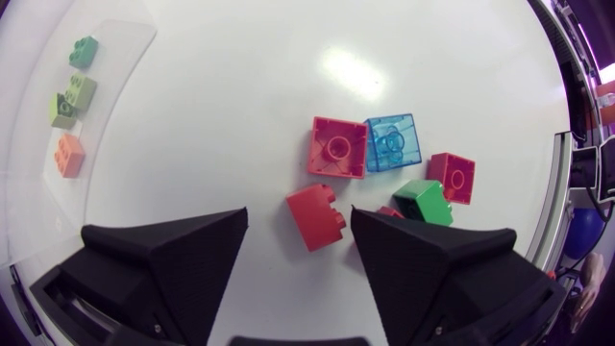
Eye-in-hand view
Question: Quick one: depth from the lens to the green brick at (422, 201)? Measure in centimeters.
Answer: approx. 10.9 centimeters

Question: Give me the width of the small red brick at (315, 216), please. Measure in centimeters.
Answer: approx. 2.1 centimeters

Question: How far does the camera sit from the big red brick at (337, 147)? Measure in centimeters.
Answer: approx. 12.5 centimeters

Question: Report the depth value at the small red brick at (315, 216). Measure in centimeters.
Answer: approx. 10.7 centimeters

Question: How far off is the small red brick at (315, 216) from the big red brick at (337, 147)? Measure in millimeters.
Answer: approx. 42 millimeters

